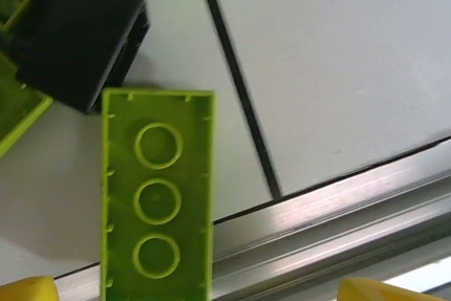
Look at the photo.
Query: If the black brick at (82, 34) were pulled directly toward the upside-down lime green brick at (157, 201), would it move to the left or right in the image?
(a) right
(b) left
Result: (a)
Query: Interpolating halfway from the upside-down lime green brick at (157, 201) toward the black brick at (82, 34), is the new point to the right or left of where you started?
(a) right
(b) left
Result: (b)
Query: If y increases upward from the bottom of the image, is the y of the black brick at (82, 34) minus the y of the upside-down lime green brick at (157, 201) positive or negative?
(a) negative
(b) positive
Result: (b)
